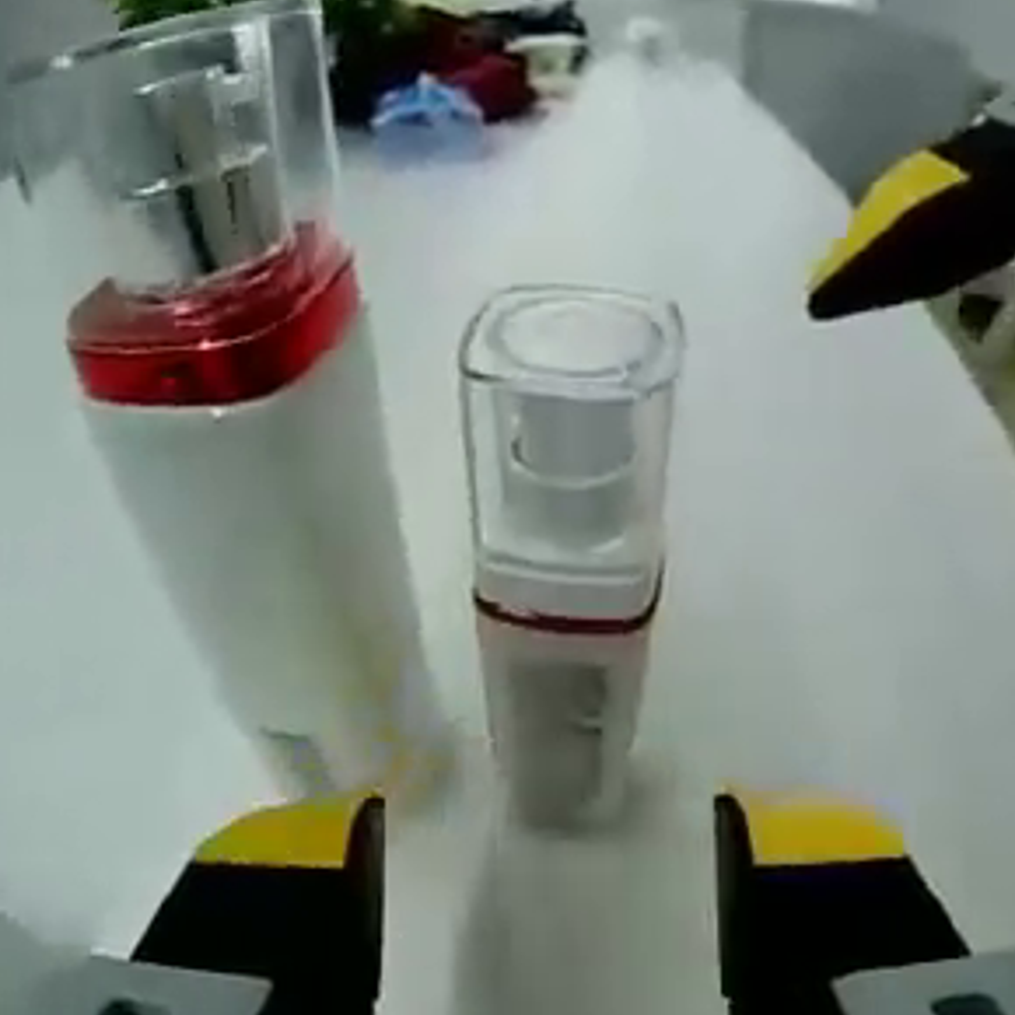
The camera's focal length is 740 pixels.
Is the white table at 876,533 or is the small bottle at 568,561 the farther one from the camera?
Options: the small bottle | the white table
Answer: the white table
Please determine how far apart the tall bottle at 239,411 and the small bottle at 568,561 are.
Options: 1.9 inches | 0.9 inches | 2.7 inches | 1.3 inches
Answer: 1.9 inches
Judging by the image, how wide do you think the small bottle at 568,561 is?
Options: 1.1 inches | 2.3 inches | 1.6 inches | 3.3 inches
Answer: 1.1 inches
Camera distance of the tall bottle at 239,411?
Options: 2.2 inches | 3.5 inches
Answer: 3.5 inches
